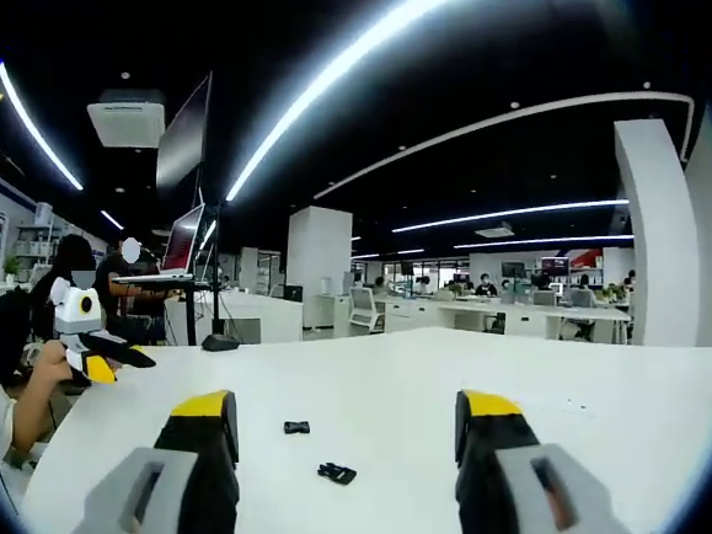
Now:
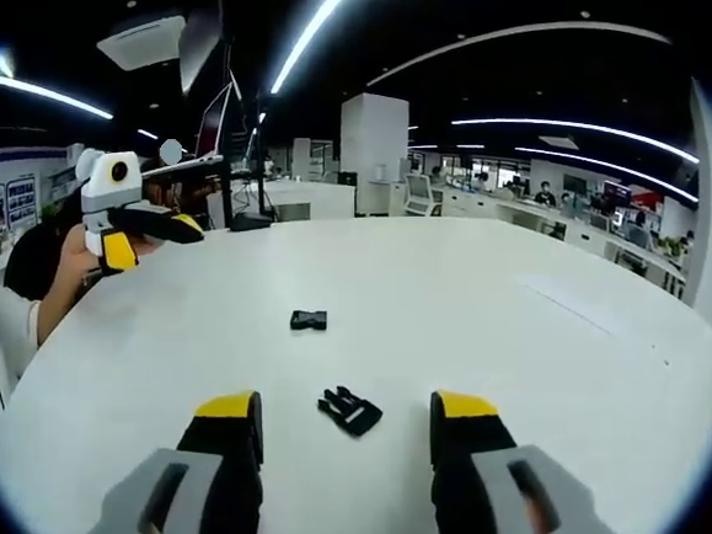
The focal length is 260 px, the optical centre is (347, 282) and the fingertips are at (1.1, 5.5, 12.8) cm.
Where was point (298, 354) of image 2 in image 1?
[292, 450]
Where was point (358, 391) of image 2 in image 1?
[341, 464]
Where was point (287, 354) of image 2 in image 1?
[281, 450]
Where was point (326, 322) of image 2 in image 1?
[309, 428]
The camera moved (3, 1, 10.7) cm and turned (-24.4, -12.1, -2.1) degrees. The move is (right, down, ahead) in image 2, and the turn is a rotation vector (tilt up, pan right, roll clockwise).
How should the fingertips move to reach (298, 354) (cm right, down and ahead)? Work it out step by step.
In image 1: (292, 450)
Lens distortion: too large to triangulate
Depth ≈ 16.8 cm
Right of the camera ≈ -3.3 cm
Down from the camera ≈ 4.9 cm
Offset = (right, down, depth) - fingertips = (-3.3, 4.9, 16.8) - (1.1, 5.5, 12.8) = (-4.4, -0.6, 4.0) cm
Between the fingers? no
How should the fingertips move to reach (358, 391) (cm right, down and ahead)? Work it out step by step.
In image 1: (341, 464)
Lens distortion: too large to triangulate
Depth ≈ 13.9 cm
Right of the camera ≈ 0.7 cm
Down from the camera ≈ 6.2 cm
Offset = (right, down, depth) - fingertips = (0.7, 6.2, 13.9) - (1.1, 5.5, 12.8) = (-0.4, 0.7, 1.1) cm
Between the fingers? maybe
